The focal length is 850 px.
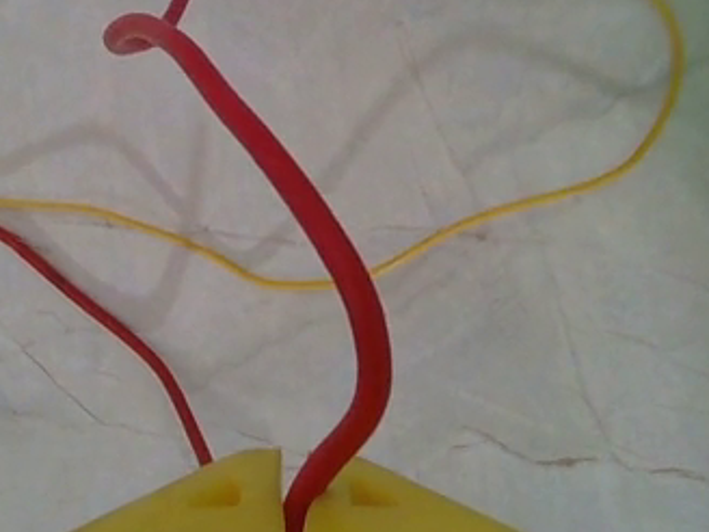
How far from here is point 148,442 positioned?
0.213 m

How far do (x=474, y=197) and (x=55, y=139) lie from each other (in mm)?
113

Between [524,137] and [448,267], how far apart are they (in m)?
0.036

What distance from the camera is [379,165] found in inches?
8.31

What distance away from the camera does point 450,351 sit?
205 mm

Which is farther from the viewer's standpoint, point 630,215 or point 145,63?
point 145,63

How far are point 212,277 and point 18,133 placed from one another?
0.070 meters

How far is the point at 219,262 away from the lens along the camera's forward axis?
215mm

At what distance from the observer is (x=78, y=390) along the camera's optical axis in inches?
8.55

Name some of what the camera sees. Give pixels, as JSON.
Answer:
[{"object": "red cable", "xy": [312, 221]}]

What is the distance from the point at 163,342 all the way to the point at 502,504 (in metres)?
0.089

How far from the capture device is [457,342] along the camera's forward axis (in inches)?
8.06

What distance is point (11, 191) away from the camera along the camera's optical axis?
8.85 inches

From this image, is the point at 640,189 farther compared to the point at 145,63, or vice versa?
the point at 145,63

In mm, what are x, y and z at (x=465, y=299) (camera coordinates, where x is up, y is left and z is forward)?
(-7, -26, 205)

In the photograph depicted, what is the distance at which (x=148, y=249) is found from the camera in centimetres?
21.8

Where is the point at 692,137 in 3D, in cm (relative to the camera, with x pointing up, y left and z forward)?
(3.0, -7.8, 20.1)
